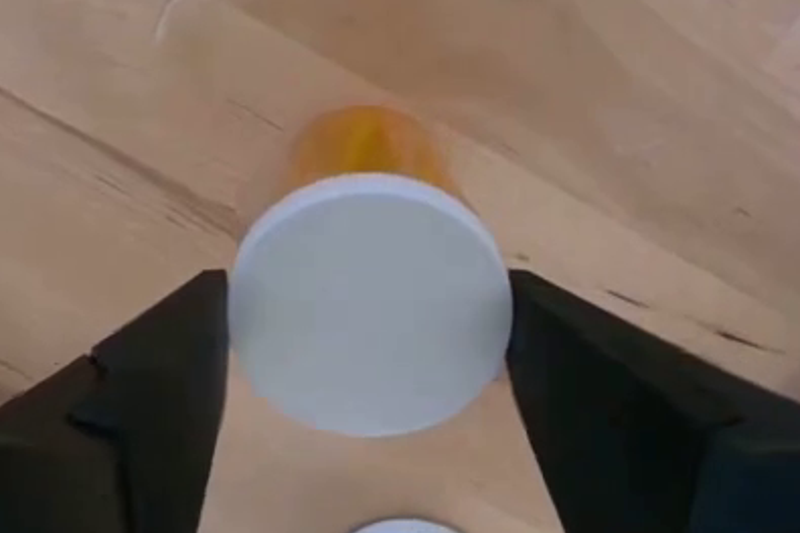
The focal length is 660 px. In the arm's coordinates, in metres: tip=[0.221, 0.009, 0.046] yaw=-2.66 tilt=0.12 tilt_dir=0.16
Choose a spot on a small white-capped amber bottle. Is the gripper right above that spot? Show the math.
Small white-capped amber bottle: at (371, 296)
Where the gripper would land: (374, 294)
Gap right in the image ≈ 0.000 m
Gap up in the image ≈ 0.004 m
Image right, in the arm's axes = (cos(yaw), sin(yaw)) = (cos(-2.66), sin(-2.66)) = (-0.886, -0.463)
Image up, in the arm's axes = (-sin(yaw), cos(yaw)) = (0.463, -0.886)
Move = gap right × image right + gap up × image up = 0.000 × (-0.886, -0.463) + 0.004 × (0.463, -0.886) = (0.002, -0.004) m
Target = tip + move = (0.221, 0.009) + (0.002, -0.004) = (0.223, 0.005) m
Length of the move = √(0.002² + (-0.004)²) = 0.004 m
Lined up (within 0.02 m)? 0.004 < 0.02, so yes
